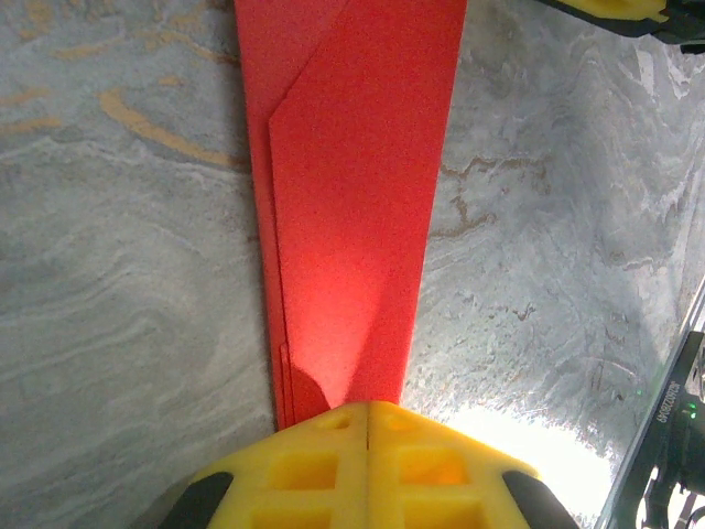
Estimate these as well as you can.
Prompt: State the gripper-frame displacement from the fingertips to the red paper sheet near 348,79. (Unit: centimetres)
Response: 0.3 cm to the left / 6.8 cm up / 2.1 cm forward

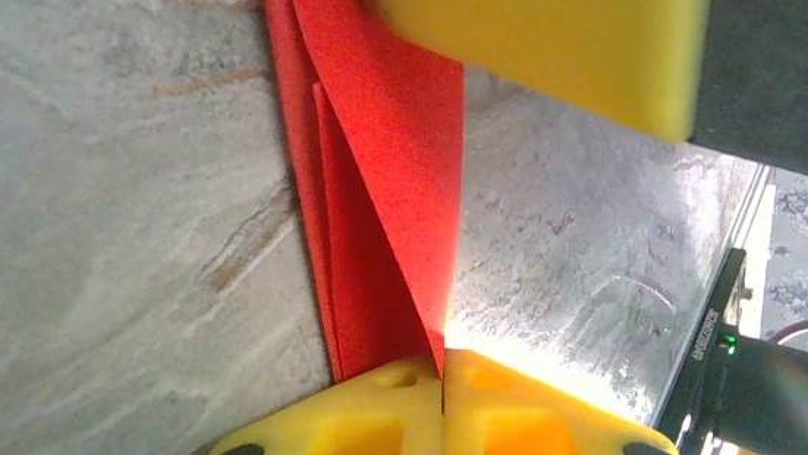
Prompt: State the gripper-frame displacement from the fingertips to the red paper sheet near 380,90. (Unit: centimetres)
Response: 0.8 cm to the left / 4.7 cm up / 0.7 cm forward

